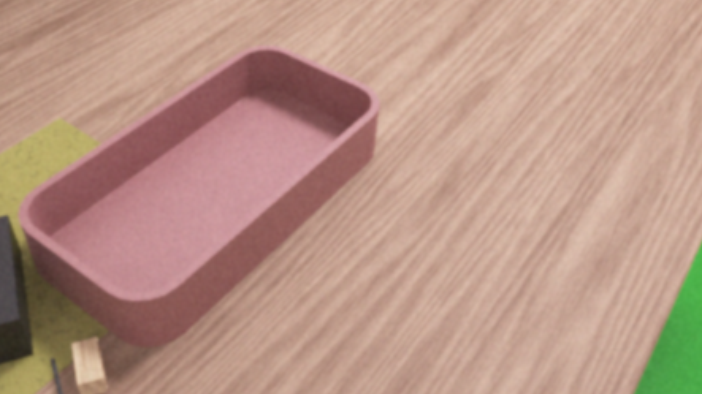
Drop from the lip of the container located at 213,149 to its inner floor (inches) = 2.3
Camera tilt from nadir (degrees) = 45
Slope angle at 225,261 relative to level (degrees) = 90
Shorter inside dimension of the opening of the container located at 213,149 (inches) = 6.8
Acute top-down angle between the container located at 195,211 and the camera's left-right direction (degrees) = 55
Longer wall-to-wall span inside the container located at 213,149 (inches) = 14.0
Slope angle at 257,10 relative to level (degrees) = 0
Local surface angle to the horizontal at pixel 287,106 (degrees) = 0
